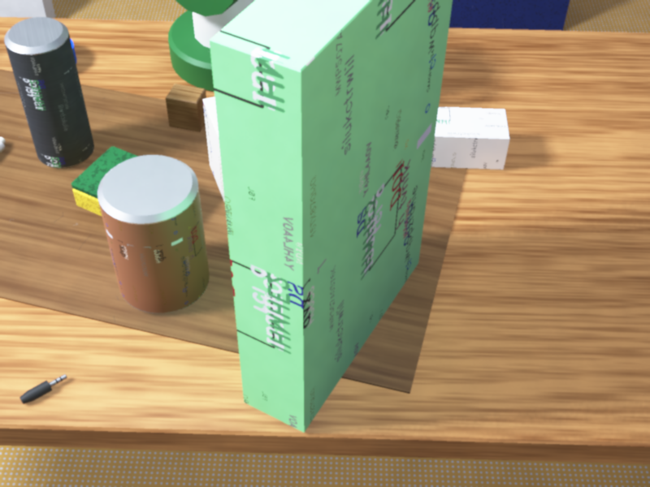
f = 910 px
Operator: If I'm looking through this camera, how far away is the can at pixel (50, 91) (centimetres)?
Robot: About 77.5 centimetres
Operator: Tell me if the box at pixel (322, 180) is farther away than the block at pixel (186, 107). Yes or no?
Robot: No
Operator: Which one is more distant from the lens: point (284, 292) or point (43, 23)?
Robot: Point (43, 23)
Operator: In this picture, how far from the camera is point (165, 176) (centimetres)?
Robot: About 67.5 centimetres
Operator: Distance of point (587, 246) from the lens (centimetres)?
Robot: About 78.5 centimetres
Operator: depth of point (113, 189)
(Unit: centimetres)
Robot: About 66.4 centimetres
